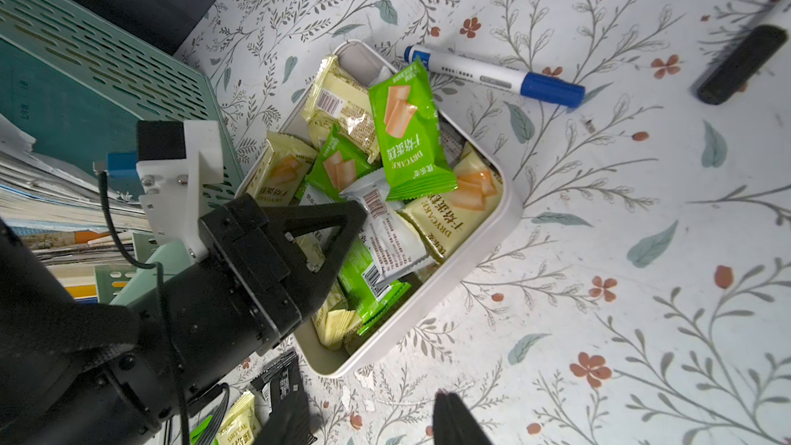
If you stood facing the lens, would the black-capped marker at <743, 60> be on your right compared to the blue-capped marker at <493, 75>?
no
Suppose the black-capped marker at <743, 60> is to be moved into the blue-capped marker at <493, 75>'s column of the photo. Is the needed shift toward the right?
no
